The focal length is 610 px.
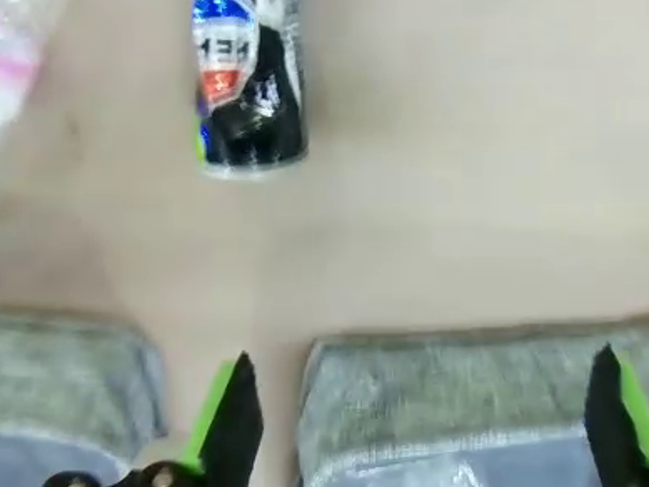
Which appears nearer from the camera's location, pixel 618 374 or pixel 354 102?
pixel 618 374

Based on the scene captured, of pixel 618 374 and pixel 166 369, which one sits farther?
pixel 166 369

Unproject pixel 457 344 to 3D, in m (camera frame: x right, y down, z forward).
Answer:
(0.076, 0.058, 0.338)

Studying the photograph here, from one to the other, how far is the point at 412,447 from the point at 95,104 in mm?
220

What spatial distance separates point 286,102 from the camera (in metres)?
0.238

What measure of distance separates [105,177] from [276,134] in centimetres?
10.5

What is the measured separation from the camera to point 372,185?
301 millimetres

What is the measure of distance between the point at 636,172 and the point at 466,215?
0.339 feet

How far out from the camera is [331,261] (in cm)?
31.8

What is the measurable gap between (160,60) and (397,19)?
11.2 cm

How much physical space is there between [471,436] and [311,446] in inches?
3.09

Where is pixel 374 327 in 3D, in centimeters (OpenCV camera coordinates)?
(2.8, 4.8, 33.8)

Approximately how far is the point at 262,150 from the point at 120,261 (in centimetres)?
12.0

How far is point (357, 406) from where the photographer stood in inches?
11.52

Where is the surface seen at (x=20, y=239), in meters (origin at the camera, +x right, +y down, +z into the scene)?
(-0.166, -0.001, 0.302)

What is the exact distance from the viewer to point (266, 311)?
12.96 inches

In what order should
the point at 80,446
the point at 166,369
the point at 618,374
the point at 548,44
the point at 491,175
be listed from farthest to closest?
the point at 166,369, the point at 491,175, the point at 548,44, the point at 80,446, the point at 618,374

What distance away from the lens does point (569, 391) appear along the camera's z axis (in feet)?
0.986

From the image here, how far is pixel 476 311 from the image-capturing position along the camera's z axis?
1.109ft

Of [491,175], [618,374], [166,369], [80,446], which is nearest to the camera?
[618,374]

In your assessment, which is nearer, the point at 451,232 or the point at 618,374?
the point at 618,374

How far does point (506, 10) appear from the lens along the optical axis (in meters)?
0.265

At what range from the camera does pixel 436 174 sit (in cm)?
30.1
